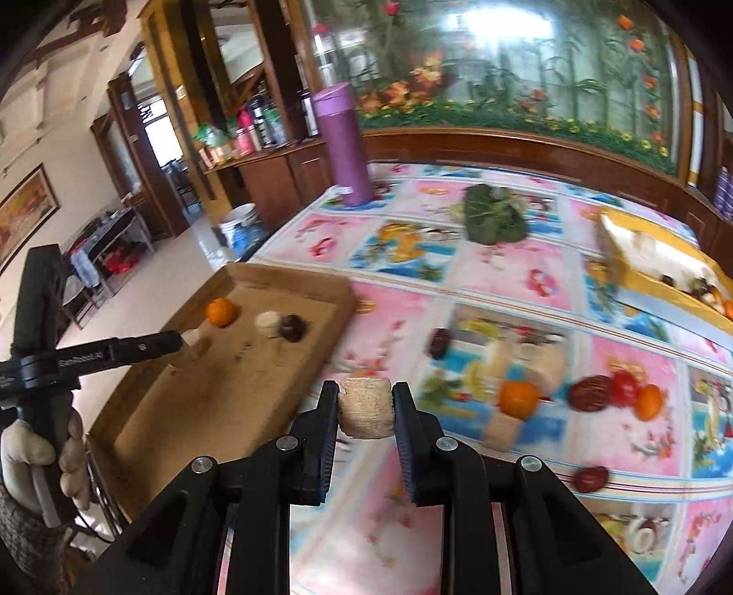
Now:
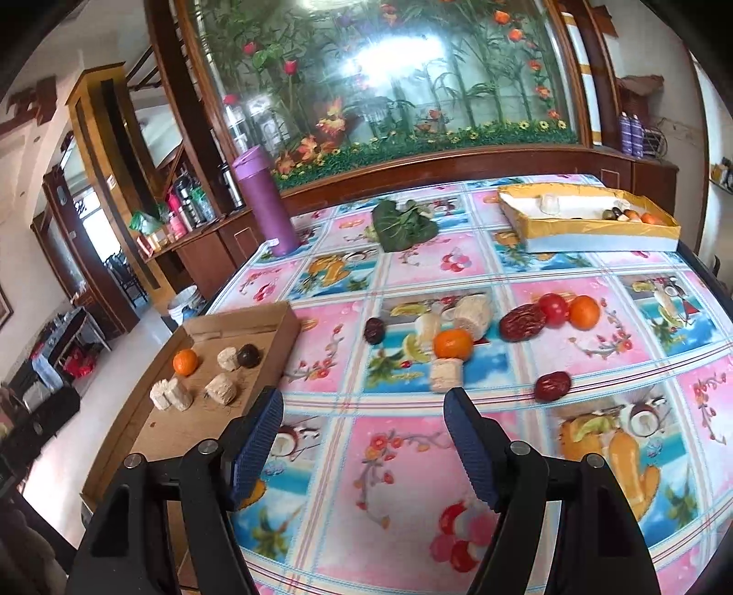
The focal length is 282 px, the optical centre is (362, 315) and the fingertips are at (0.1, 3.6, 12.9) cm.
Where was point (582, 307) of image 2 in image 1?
[649, 397]
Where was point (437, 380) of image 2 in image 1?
[492, 437]
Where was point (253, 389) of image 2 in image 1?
[297, 374]
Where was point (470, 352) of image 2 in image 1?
[532, 409]
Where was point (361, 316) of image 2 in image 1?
[427, 317]
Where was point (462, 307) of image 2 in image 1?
[542, 360]
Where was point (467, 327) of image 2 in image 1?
[539, 381]
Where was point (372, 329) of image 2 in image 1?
[438, 343]
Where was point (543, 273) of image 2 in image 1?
[624, 332]
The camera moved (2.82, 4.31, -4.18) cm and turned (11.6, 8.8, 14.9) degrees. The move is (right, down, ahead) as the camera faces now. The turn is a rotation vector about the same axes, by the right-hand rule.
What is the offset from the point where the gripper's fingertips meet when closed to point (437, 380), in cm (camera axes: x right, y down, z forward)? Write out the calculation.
Same point in image 1: (492, 437)
Lens distortion: too large to triangulate
Depth by eye ≈ 19.5 cm
Right of the camera ≈ 5.5 cm
Down from the camera ≈ 4.7 cm
Offset = (right, down, depth) - fingertips = (5.5, 4.7, 19.5) - (0.1, 3.6, 12.9) = (5.4, 1.1, 6.6) cm
Would closing now pinch that exact spot? no
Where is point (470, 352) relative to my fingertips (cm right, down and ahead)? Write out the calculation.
Same point in image 1: (532, 409)
Lens distortion: too large to triangulate
Depth by eye ≈ 20.8 cm
Right of the camera ≈ 8.5 cm
Down from the camera ≈ 2.9 cm
Offset = (right, down, depth) - fingertips = (8.5, 2.9, 20.8) - (0.1, 3.6, 12.9) = (8.4, -0.7, 7.9) cm
Would closing now pinch that exact spot? no
